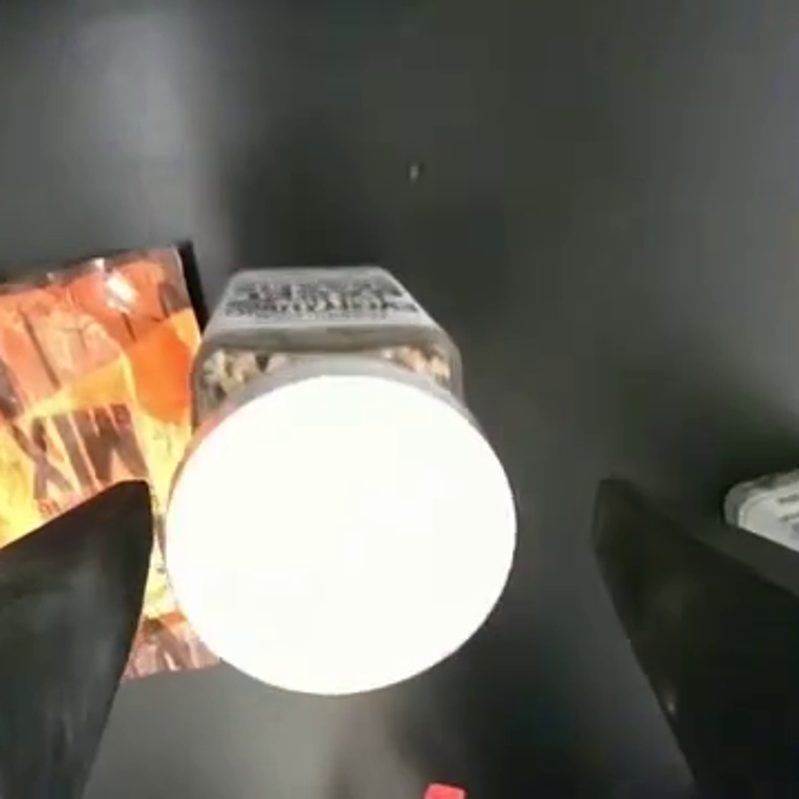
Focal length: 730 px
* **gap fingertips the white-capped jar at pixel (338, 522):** 0.023 meters
